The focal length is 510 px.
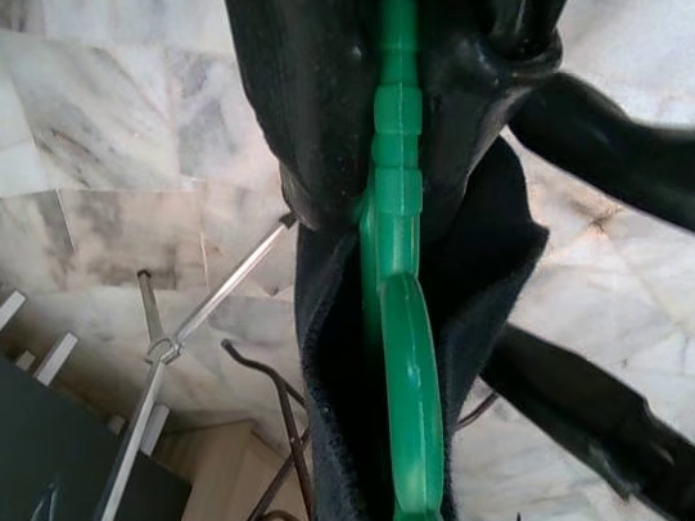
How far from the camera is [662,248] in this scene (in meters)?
1.011

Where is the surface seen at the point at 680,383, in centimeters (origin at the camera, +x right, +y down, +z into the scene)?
(83.0, 30.7, 127.7)

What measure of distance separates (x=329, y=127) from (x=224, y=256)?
1110 mm

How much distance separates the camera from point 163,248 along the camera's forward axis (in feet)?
3.762

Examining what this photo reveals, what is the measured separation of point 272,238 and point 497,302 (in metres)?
0.953

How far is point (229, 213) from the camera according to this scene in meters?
1.056

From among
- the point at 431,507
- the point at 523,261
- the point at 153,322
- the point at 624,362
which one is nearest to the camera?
the point at 431,507

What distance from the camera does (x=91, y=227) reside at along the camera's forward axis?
1.136 m

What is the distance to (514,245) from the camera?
0.089 metres

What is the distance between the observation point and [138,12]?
2.705ft

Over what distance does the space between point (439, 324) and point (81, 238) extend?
1259mm

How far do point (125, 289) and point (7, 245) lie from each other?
297 millimetres

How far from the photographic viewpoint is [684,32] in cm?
73.5

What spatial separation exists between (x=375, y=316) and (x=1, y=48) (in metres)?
1.095

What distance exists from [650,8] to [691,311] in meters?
0.686

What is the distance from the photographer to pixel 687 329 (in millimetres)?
1151

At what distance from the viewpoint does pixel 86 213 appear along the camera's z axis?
3.641 feet

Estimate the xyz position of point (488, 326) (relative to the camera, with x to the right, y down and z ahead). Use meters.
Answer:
(0.022, 0.011, 0.082)

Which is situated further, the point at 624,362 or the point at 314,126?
the point at 624,362

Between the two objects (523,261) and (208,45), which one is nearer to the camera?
(523,261)

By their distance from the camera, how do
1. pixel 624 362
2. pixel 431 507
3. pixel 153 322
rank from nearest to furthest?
pixel 431 507 < pixel 153 322 < pixel 624 362

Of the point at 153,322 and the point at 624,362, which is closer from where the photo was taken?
the point at 153,322

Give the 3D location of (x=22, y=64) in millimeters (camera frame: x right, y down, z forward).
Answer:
(-587, -353, 907)
